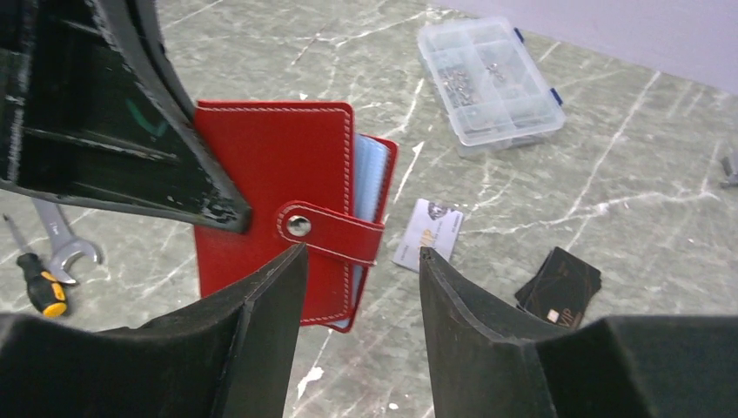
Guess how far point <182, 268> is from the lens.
0.410 m

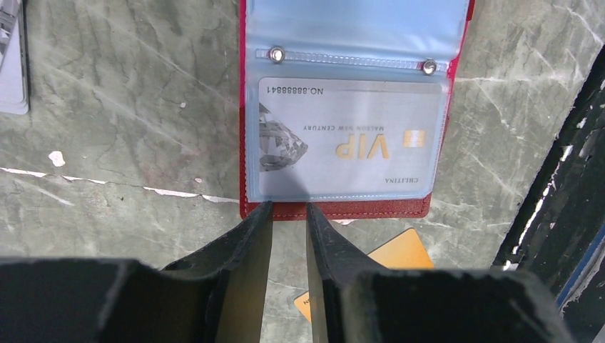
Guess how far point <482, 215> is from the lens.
0.190 m

